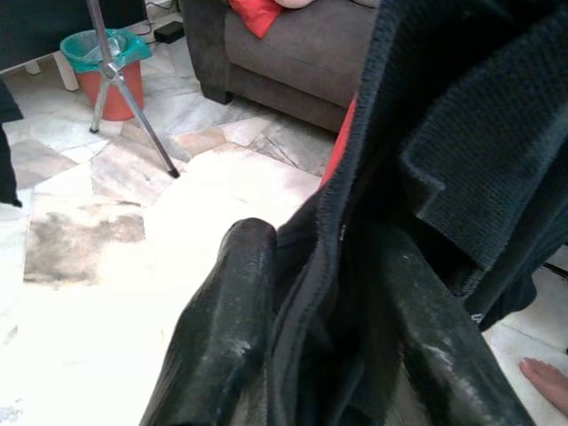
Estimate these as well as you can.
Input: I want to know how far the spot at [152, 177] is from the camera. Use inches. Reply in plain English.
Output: The camera sees the spot at [152, 177] at a depth of 44.0 in.
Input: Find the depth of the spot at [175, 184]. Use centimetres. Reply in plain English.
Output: The distance between the lens and the spot at [175, 184] is 111.1 cm.
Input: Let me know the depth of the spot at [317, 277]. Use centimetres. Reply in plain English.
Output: From the lens, the spot at [317, 277] is about 7.8 cm away.
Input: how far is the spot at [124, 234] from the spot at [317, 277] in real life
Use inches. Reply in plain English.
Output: Measured in 3D, the distance from the spot at [317, 277] to the spot at [124, 234] is 39.0 in.
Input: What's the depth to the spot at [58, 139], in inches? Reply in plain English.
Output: The distance from the camera to the spot at [58, 139] is 46.6 in.
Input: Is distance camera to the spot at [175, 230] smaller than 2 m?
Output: Yes.
